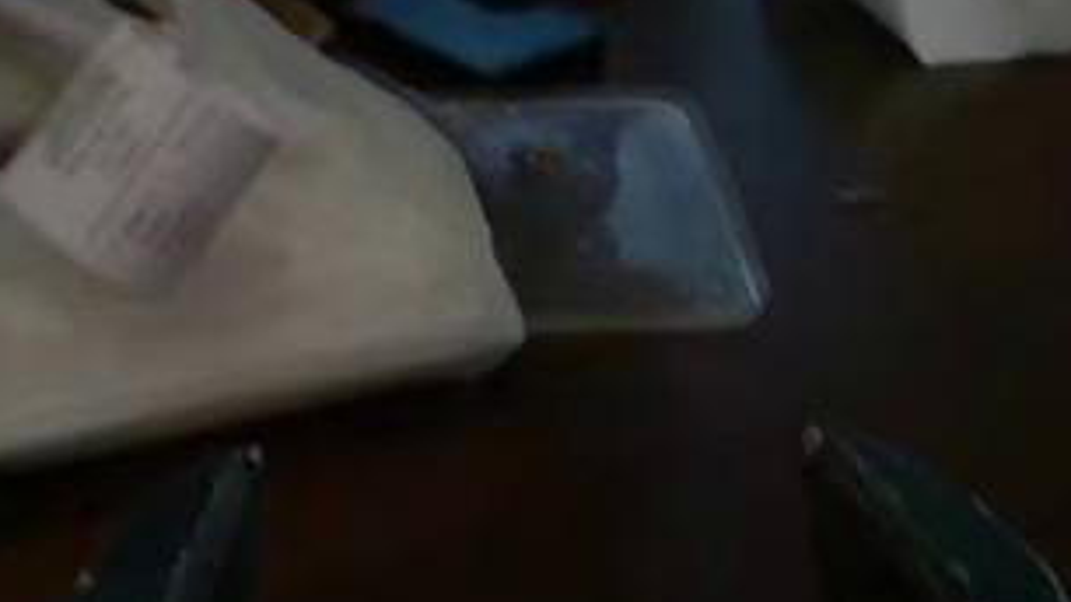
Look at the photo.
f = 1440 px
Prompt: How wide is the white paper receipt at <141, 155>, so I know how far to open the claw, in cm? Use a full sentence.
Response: For the white paper receipt at <141, 155>, the width is 5.2 centimetres.

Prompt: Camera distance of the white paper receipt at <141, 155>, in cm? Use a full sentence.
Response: The white paper receipt at <141, 155> appears at a camera distance of 35.5 centimetres.

